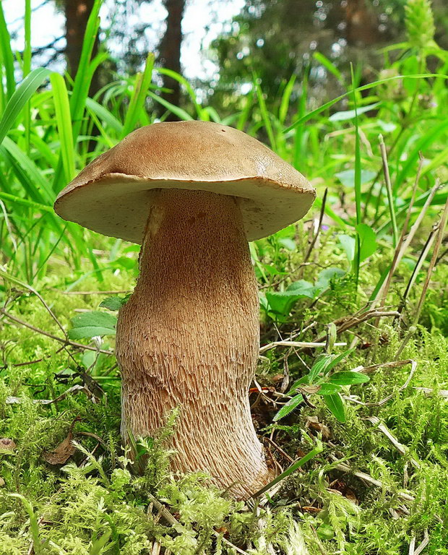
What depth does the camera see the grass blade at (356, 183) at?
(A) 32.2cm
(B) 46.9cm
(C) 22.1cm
A
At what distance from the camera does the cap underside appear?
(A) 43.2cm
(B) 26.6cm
B
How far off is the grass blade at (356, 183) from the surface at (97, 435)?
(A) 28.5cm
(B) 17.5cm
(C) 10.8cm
B
